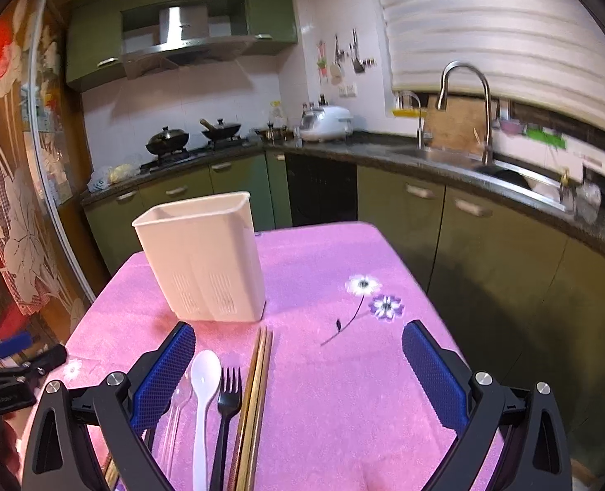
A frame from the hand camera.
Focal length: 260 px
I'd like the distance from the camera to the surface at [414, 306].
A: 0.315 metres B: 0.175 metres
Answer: A: 0.315 metres
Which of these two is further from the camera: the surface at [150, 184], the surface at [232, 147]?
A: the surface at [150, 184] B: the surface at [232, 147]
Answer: B: the surface at [232, 147]
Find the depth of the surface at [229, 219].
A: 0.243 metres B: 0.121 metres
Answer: A: 0.243 metres
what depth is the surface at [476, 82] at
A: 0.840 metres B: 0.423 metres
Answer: A: 0.840 metres
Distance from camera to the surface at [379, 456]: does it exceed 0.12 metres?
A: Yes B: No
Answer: A: Yes
